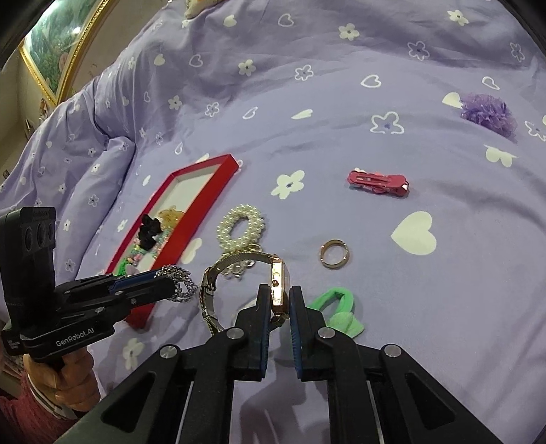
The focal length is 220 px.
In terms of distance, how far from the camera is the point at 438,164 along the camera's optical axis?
0.158m

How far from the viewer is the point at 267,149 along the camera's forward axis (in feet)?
1.042

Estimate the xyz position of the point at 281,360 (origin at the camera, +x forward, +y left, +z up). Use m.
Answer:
(0.126, -0.005, -0.093)

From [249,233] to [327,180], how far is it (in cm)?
9.7

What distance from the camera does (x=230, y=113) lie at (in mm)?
463

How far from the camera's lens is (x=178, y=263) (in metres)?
0.260

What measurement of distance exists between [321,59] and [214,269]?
450 millimetres

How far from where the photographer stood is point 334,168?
226 mm

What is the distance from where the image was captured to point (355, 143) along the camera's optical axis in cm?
23.1

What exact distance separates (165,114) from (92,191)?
1.300ft

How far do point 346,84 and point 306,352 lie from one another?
0.404 metres

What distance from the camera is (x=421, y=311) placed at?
0.104 meters

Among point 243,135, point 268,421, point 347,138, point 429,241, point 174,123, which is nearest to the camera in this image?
point 268,421

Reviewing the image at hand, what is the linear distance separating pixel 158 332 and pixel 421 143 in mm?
355

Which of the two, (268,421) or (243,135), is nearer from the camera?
(268,421)

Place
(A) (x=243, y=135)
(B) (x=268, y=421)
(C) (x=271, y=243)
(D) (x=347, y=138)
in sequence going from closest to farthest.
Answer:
(B) (x=268, y=421) < (C) (x=271, y=243) < (D) (x=347, y=138) < (A) (x=243, y=135)

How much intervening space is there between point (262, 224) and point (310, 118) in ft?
0.634

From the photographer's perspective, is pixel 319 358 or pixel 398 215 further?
pixel 398 215

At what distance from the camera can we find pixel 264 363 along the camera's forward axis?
0.216ft

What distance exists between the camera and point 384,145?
208mm

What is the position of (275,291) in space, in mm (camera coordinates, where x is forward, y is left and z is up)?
(123, -1, -41)

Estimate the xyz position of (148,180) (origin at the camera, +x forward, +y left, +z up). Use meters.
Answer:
(0.561, 0.368, 0.128)

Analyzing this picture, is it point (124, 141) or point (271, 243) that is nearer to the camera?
point (271, 243)
